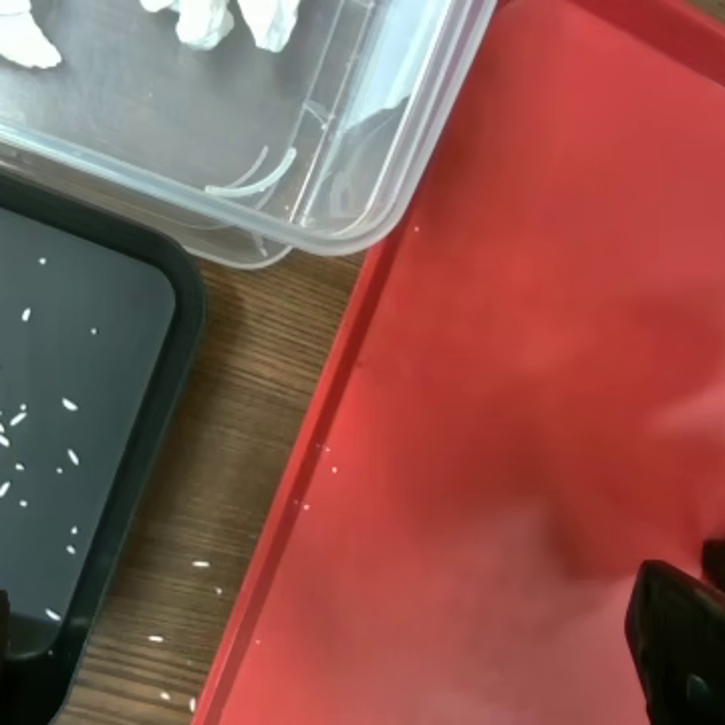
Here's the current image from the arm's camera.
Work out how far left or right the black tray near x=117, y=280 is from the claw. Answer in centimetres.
left: 7.6 cm

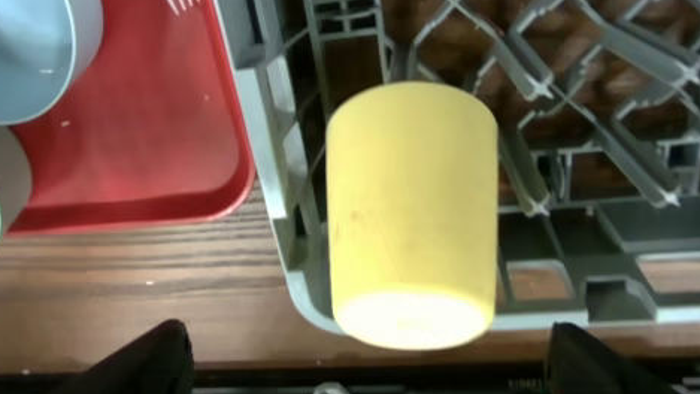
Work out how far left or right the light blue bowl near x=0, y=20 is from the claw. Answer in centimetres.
left: 21.7 cm

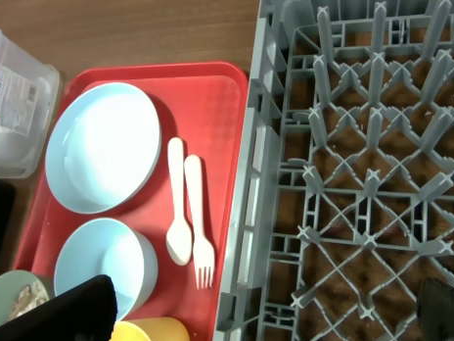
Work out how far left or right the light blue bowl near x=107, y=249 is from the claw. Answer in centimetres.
left: 19.8 cm

